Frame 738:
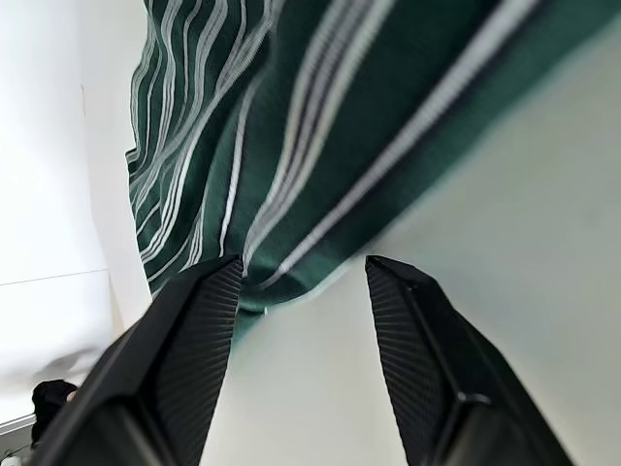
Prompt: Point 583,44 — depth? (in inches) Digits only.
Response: 2.4

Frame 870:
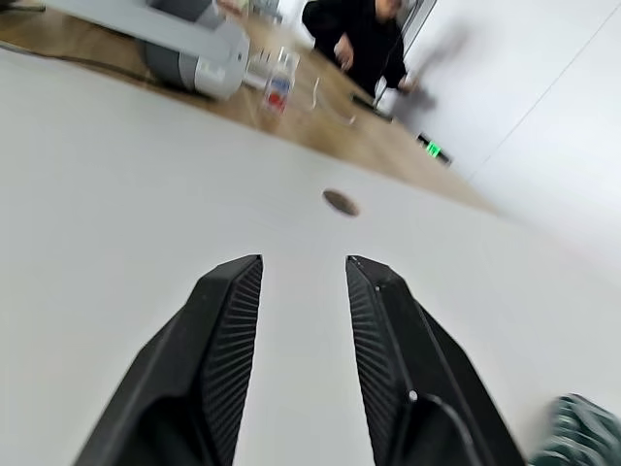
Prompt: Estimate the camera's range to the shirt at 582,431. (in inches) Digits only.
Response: 8.6

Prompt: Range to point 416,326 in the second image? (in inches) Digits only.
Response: 2.4

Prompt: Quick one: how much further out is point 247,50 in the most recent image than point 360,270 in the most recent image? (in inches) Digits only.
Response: 11.0

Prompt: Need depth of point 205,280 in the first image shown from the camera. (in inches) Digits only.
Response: 2.8

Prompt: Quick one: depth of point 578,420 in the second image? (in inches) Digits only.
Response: 8.8

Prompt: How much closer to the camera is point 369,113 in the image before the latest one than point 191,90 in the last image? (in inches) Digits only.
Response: 10.2

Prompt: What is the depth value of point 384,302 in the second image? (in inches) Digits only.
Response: 2.6

